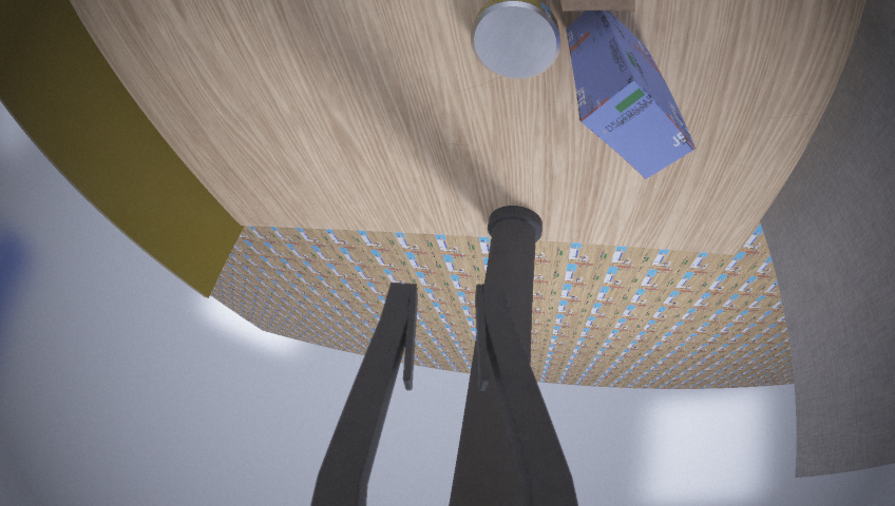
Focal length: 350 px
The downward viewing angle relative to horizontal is 30°.
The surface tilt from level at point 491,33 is 0°.
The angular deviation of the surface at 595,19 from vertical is 0°.
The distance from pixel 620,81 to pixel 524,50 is 14.2 centimetres.
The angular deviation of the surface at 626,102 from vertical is 90°.
